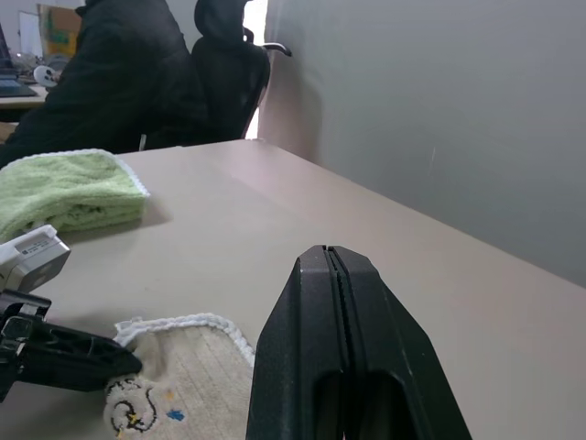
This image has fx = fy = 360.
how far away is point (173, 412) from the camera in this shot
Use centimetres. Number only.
21.3

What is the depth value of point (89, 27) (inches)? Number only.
30.7

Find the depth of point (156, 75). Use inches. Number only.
31.8

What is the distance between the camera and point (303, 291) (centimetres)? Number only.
7.0

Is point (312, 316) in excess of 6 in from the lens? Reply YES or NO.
NO

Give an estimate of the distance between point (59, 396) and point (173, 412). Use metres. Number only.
0.073

